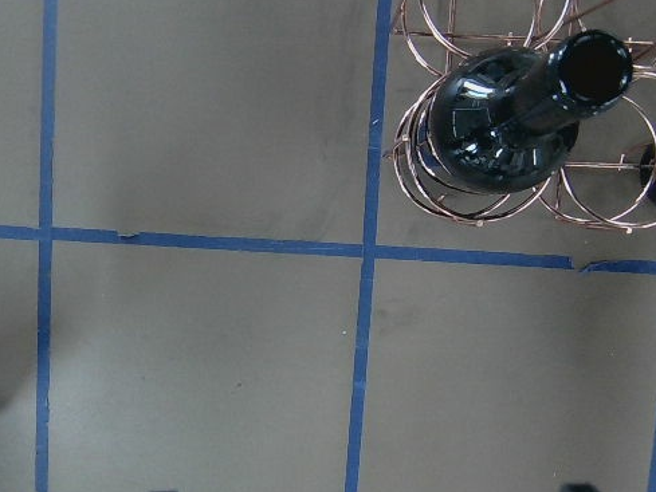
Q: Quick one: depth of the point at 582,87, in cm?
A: 21.0 centimetres
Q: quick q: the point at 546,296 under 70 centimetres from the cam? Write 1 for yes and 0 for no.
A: 1
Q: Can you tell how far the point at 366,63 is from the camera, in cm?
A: 46.0 centimetres
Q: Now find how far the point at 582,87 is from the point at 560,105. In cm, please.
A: 0.9 centimetres
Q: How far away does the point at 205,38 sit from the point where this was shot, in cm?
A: 45.9 centimetres
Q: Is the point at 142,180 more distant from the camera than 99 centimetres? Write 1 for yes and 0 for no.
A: 0
